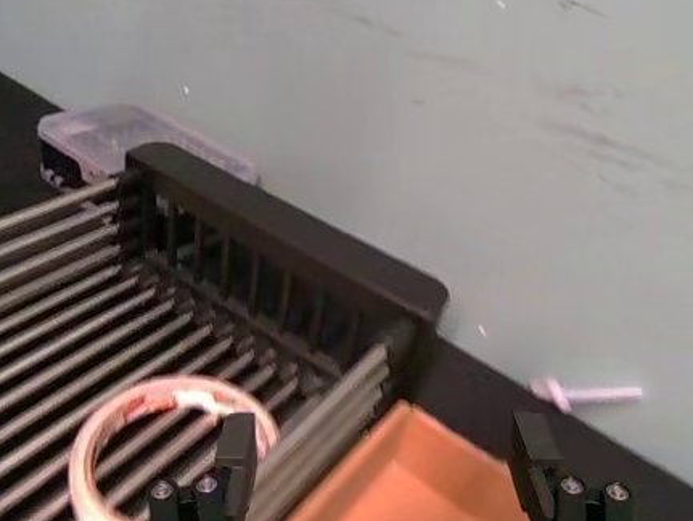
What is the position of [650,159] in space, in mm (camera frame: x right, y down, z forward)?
(152, -50, 309)

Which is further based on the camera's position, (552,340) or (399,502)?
(552,340)

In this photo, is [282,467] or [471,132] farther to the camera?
[471,132]

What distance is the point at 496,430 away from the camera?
0.366 metres

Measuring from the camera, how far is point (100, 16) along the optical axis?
21.51 inches

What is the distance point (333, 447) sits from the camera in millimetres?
285

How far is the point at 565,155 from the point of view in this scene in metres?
0.336

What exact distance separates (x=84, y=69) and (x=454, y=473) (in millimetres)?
499

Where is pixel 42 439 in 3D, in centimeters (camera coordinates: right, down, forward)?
(-14.1, 8.3, 29.8)

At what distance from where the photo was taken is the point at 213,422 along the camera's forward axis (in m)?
0.323

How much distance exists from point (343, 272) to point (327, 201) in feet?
0.479

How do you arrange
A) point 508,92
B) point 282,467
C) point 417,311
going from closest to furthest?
1. point 282,467
2. point 417,311
3. point 508,92

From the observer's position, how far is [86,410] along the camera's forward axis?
31.6 cm

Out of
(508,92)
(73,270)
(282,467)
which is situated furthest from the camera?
(73,270)

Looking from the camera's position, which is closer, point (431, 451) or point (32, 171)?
point (431, 451)

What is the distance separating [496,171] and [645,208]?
0.277 ft

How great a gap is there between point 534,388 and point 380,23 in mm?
246

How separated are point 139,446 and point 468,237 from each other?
222mm

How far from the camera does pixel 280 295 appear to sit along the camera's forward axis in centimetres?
38.1

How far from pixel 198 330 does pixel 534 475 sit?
26.0cm

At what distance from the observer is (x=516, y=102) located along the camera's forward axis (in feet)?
1.120

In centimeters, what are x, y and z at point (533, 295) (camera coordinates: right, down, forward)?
(11.3, 2.1, 38.2)

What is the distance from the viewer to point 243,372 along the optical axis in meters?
0.363
